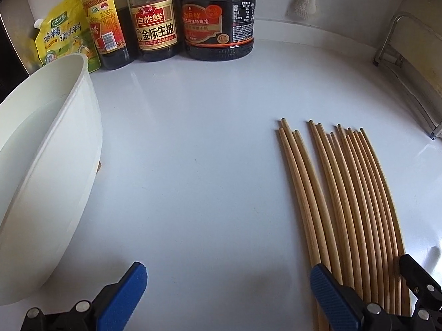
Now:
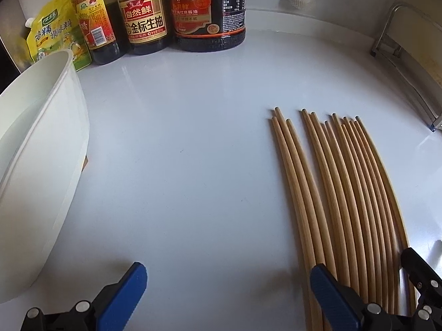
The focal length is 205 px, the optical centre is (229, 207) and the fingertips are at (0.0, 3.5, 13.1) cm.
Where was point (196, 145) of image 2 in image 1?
[207, 153]
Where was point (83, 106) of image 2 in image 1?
[97, 112]
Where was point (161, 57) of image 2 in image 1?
[171, 64]
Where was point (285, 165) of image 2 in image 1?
[291, 174]
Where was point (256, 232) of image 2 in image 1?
[264, 237]
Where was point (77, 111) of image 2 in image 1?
[93, 116]
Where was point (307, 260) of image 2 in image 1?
[313, 263]
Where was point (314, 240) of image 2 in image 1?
[320, 244]
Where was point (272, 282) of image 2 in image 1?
[275, 283]
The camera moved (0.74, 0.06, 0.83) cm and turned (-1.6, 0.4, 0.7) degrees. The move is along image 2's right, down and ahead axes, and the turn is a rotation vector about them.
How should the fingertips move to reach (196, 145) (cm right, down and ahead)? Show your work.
In image 1: (207, 153)
Lens distortion: too large to triangulate
Depth by eye: about 15.3 cm
Right of the camera: about -2.6 cm
Down from the camera: about -4.9 cm
From the fingertips = (right, down, depth) - fingertips = (-2.6, -4.9, 15.3) - (0.0, 3.5, 13.1) = (-2.6, -8.4, 2.2) cm
Would the fingertips close on that exact spot? no
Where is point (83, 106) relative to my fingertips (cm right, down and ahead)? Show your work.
In image 1: (97, 112)
Lens distortion: too large to triangulate
Depth by eye: about 12.8 cm
Right of the camera: about -12.7 cm
Down from the camera: about -8.8 cm
From the fingertips = (right, down, depth) - fingertips = (-12.7, -8.8, 12.8) - (0.0, 3.5, 13.1) = (-12.7, -12.3, -0.3) cm
Would the fingertips close on that exact spot? no
